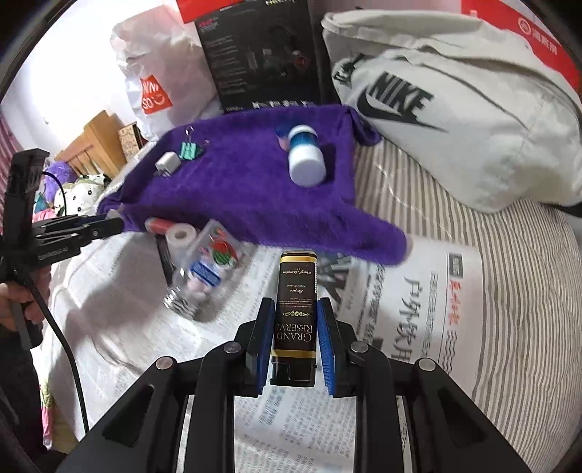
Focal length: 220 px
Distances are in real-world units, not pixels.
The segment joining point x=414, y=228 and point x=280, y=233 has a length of 4.7 inches.
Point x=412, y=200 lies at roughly 7.9 inches from the camera.
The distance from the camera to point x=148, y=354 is 5.8 inches.
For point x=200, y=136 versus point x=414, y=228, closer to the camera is point x=414, y=228.
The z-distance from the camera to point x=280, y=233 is 7.0 inches.
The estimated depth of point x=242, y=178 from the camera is 9.8 inches.
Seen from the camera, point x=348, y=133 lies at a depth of 8.7 inches.
